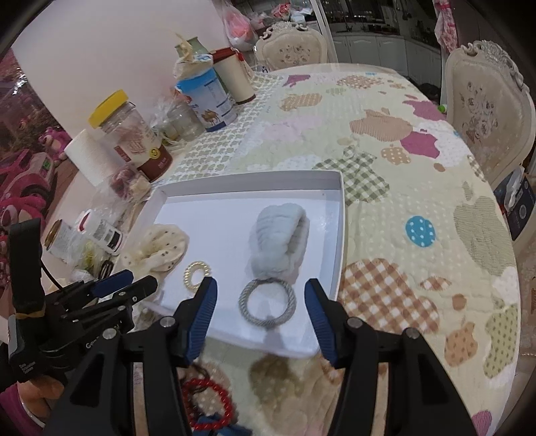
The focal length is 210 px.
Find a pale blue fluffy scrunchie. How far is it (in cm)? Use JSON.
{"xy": [281, 229], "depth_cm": 20.2}
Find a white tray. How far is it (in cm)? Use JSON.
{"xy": [216, 211], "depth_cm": 31.0}
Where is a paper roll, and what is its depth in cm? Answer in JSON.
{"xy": [90, 156], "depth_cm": 35.2}
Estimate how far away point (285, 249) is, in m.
0.190
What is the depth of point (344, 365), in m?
0.064
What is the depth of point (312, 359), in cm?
16.0
